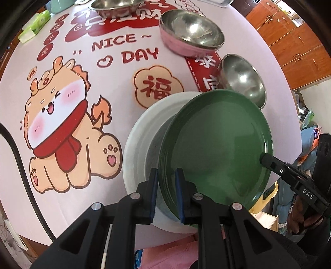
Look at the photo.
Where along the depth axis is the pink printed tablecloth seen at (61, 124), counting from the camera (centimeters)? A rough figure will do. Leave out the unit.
16
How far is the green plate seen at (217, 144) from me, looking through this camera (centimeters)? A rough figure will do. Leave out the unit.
15
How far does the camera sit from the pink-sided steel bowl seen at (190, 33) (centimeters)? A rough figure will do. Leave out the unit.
18
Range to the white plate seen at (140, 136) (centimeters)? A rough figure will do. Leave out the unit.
16
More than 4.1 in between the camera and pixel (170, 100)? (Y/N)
Y.
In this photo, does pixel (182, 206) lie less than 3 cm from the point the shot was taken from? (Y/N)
N.
